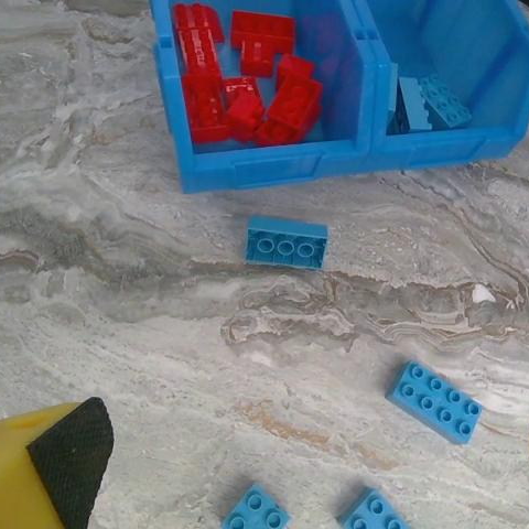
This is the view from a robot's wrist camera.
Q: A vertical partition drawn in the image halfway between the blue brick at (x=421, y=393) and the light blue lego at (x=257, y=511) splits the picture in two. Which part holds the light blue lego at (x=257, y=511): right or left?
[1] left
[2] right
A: [1]
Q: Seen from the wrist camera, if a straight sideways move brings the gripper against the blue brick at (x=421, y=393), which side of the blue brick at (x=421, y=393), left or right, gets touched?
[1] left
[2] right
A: [1]
